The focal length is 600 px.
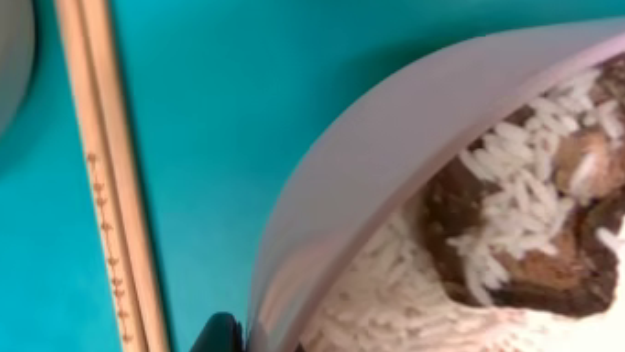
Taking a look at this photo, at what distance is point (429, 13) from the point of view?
0.154 metres

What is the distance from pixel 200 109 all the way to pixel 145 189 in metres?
0.031

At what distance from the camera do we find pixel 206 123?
6.57 inches

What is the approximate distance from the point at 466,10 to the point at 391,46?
0.81 inches

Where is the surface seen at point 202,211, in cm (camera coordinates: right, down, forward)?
(-3.3, 1.1, 17.6)

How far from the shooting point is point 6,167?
17.5 cm

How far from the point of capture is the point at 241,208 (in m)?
0.175

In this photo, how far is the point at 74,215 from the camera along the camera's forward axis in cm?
17.9

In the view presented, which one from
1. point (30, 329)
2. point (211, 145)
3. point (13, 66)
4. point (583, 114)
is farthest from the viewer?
point (30, 329)

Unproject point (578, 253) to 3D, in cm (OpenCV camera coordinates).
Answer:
(3.9, 1.1, 9.4)

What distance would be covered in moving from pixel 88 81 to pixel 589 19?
0.132m

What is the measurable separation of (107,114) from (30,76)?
0.086 ft

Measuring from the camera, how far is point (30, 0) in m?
0.153

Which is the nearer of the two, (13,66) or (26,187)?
(13,66)

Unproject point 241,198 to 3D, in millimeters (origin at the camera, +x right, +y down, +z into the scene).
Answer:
(-21, 7, 174)

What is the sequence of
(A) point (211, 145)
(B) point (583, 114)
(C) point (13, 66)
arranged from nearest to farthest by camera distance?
(B) point (583, 114) → (C) point (13, 66) → (A) point (211, 145)

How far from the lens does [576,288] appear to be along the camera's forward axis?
9.7 cm

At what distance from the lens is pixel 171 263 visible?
0.182 m

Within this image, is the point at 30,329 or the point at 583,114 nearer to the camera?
the point at 583,114

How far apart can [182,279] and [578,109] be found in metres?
0.131

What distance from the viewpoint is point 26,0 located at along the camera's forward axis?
0.493 ft

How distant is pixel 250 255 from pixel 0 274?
8.4 centimetres
